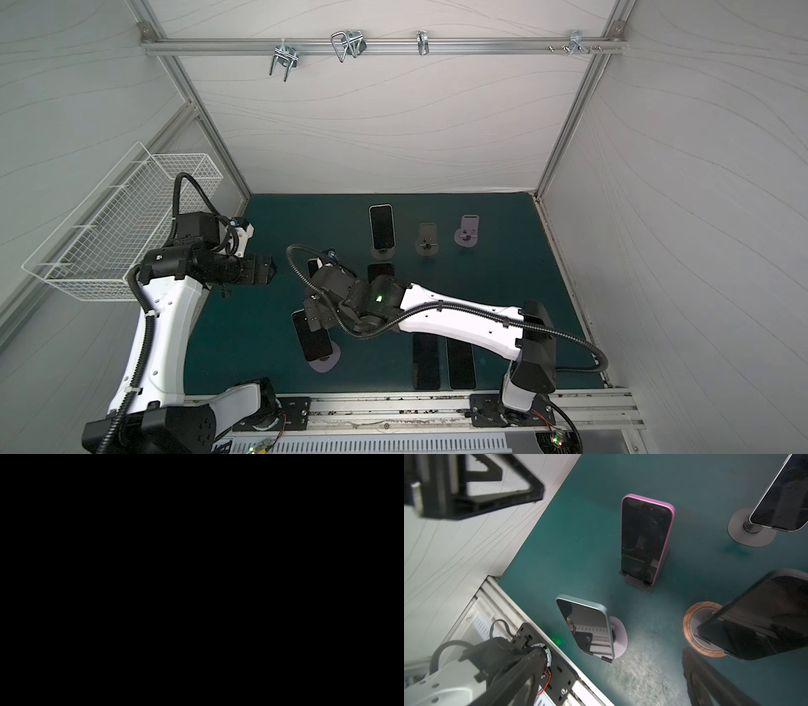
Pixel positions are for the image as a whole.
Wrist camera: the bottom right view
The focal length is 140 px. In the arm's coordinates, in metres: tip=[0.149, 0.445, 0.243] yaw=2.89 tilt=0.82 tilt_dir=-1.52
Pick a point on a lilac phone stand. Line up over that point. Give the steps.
Lilac phone stand: pixel (619, 637)
Going straight down, the gripper lands at: (642, 634)
Offset right in the picture ≈ -0.052 m
Offset up in the picture ≈ -0.007 m
Picture right, in the arm's axes = (cos(yaw), sin(yaw)) = (cos(2.89), sin(2.89)) = (-0.969, 0.249)
Picture up, in the arm's axes = (-sin(yaw), cos(yaw)) = (-0.249, -0.969)
Move = offset right × picture right + offset up × picture up = -0.052 × (-0.969, 0.249) + (-0.007) × (-0.249, -0.969) = (0.052, -0.006) m
Goal = tip + move = (0.149, 0.445) + (0.052, -0.006) = (0.201, 0.439) m
Length of the move = √(0.052² + (-0.006)²) = 0.052 m
Already lined up (within 0.02 m)? 0.052 ≥ 0.02, so no
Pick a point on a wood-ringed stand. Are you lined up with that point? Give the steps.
Wood-ringed stand: pixel (688, 622)
Going straight down, the gripper lands at: (642, 634)
Offset right in the picture ≈ 0.089 m
Offset up in the picture ≈ 0.021 m
Picture right, in the arm's axes = (cos(yaw), sin(yaw)) = (cos(2.89), sin(2.89)) = (-0.969, 0.249)
Picture up, in the arm's axes = (-sin(yaw), cos(yaw)) = (-0.249, -0.969)
Move = offset right × picture right + offset up × picture up = 0.089 × (-0.969, 0.249) + 0.021 × (-0.249, -0.969) = (-0.091, 0.002) m
Goal = tip + move = (0.149, 0.445) + (-0.091, 0.002) = (0.058, 0.447) m
Length of the move = √((-0.091)² + 0.002²) = 0.091 m
Lined up (within 0.02 m)? 0.091 ≥ 0.02, so no
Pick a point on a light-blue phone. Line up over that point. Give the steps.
Light-blue phone: pixel (587, 629)
Going straight down, the gripper lands at: (642, 634)
Offset right in the picture ≈ -0.064 m
Offset up in the picture ≈ 0.012 m
Picture right, in the arm's axes = (cos(yaw), sin(yaw)) = (cos(2.89), sin(2.89)) = (-0.969, 0.249)
Picture up, in the arm's axes = (-sin(yaw), cos(yaw)) = (-0.249, -0.969)
Move = offset right × picture right + offset up × picture up = -0.064 × (-0.969, 0.249) + 0.012 × (-0.249, -0.969) = (0.059, -0.028) m
Goal = tip + move = (0.149, 0.445) + (0.059, -0.028) = (0.208, 0.417) m
Length of the move = √(0.059² + (-0.028)²) = 0.065 m
Already lined up (within 0.02 m)? 0.065 ≥ 0.02, so no
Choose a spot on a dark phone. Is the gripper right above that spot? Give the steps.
Dark phone: pixel (764, 617)
Going straight down, the gripper lands at: (642, 634)
Offset right in the picture ≈ 0.134 m
Offset up in the picture ≈ 0.024 m
Picture right, in the arm's axes = (cos(yaw), sin(yaw)) = (cos(2.89), sin(2.89)) = (-0.969, 0.249)
Picture up, in the arm's axes = (-sin(yaw), cos(yaw)) = (-0.249, -0.969)
Move = offset right × picture right + offset up × picture up = 0.134 × (-0.969, 0.249) + 0.024 × (-0.249, -0.969) = (-0.136, 0.010) m
Goal = tip + move = (0.149, 0.445) + (-0.136, 0.010) = (0.013, 0.455) m
Length of the move = √((-0.136)² + 0.010²) = 0.136 m
Lined up (within 0.02 m)? 0.136 ≥ 0.02, so no
